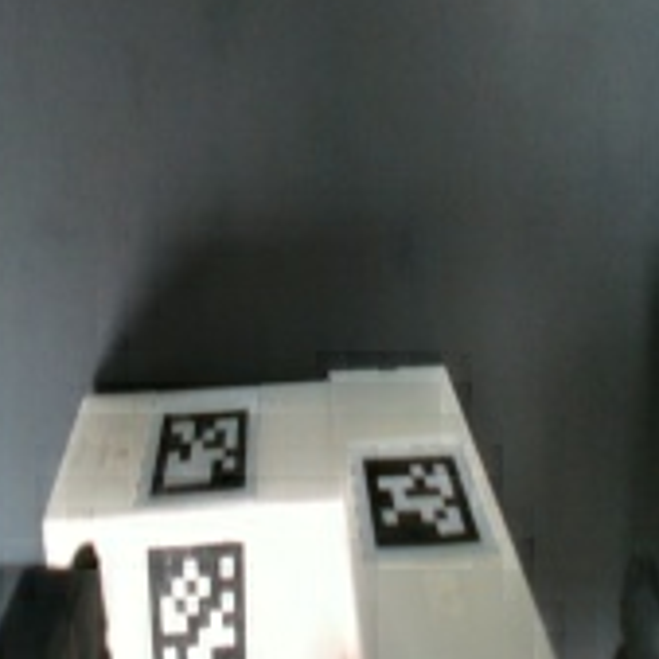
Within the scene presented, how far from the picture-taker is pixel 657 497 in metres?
0.17

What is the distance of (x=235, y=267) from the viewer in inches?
5.89

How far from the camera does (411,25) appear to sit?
142 mm

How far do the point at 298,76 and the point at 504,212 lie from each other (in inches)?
2.15

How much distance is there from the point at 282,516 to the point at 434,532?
0.103 ft

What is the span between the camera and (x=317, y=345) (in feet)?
0.51

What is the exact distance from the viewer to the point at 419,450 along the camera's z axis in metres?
0.14

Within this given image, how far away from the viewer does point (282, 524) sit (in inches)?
5.12

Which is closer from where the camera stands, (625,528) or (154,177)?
(154,177)

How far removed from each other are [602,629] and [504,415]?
49 millimetres

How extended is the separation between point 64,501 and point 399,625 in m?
0.07

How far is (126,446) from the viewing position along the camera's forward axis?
139 millimetres

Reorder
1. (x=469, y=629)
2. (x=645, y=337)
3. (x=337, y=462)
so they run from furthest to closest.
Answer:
(x=645, y=337) > (x=337, y=462) > (x=469, y=629)

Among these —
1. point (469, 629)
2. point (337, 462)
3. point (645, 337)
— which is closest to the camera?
point (469, 629)

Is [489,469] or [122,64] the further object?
[489,469]

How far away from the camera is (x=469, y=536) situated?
0.12 meters

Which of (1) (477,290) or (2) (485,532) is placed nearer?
(2) (485,532)

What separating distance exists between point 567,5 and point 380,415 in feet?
0.23

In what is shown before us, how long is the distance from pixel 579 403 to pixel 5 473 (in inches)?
5.81

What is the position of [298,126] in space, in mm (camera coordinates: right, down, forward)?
(-7, -27, 144)

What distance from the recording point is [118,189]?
14.4 centimetres

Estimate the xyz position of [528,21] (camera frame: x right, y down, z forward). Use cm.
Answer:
(4.7, -4.1, 14.4)

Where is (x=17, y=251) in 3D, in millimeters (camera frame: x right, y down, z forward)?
(-73, -10, 144)
